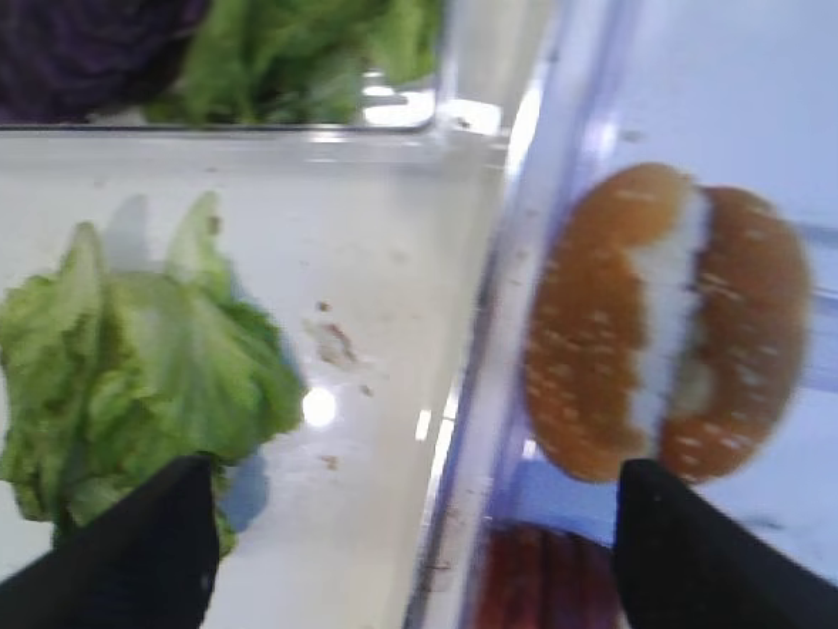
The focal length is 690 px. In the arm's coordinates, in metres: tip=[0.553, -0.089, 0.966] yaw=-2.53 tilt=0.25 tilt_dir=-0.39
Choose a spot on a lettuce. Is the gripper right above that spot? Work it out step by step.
Lettuce: pixel (135, 370)
Spot straight below the gripper: (466, 344)
Error right in the picture ~ -0.113 m
Error up in the picture ~ -0.006 m
Picture right, in the arm's axes = (cos(yaw), sin(yaw)) = (cos(-2.53), sin(-2.53)) = (-0.819, -0.574)
Picture up, in the arm's axes = (-sin(yaw), cos(yaw)) = (0.574, -0.819)
Move = error right * picture right + error up * picture up = -0.113 * (-0.819, -0.574) + (-0.006) * (0.574, -0.819) = (0.089, 0.070) m
New position = tip + move = (0.553, -0.089) + (0.089, 0.070) = (0.642, -0.019) m
Length of the move = sqrt(0.089**2 + 0.070**2) = 0.113 m
Lined up (within 0.02 m)? 0.113 >= 0.02, so no
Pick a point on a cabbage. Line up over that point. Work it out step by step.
Cabbage: pixel (50, 60)
Spot straight below the gripper: (466, 344)
Error right in the picture ~ -0.137 m
Error up in the picture ~ 0.097 m
Picture right, in the arm's axes = (cos(yaw), sin(yaw)) = (cos(-2.53), sin(-2.53)) = (-0.819, -0.574)
Picture up, in the arm's axes = (-sin(yaw), cos(yaw)) = (0.574, -0.819)
Move = error right * picture right + error up * picture up = -0.137 * (-0.819, -0.574) + 0.097 * (0.574, -0.819) = (0.168, -0.001) m
New position = tip + move = (0.553, -0.089) + (0.168, -0.001) = (0.721, -0.090) m
Length of the move = sqrt(0.168**2 + (-0.001)**2) = 0.168 m
Already lined up (within 0.02 m)? 0.168 >= 0.02, so no
